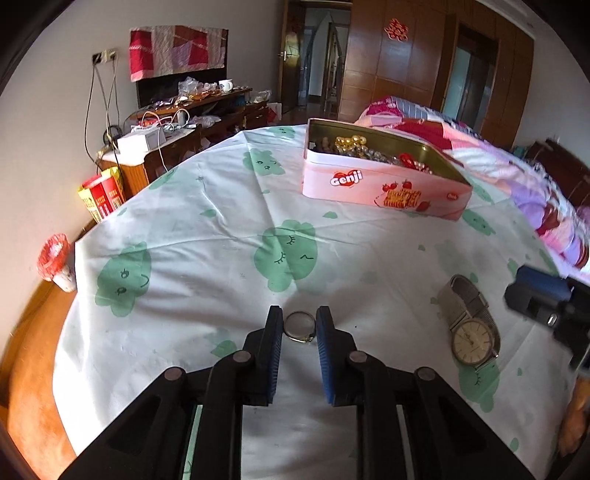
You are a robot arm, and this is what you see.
<question>Along the viewing direction, how far away is point x=171, y=103? [millimetres] Format: JSON</question>
<answer>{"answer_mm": 969}</answer>
<question>depth of point x=350, y=392
[millimetres] Format: JSON</question>
<answer>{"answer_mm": 67}</answer>
<question>What's the distance to point x=152, y=352 from the camera position? [millimetres] Format: JSON</question>
<answer>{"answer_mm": 92}</answer>
<question>Depth order question: does point x=405, y=249 come after point x=241, y=124 going away from the camera? Format: JSON</question>
<answer>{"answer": false}</answer>
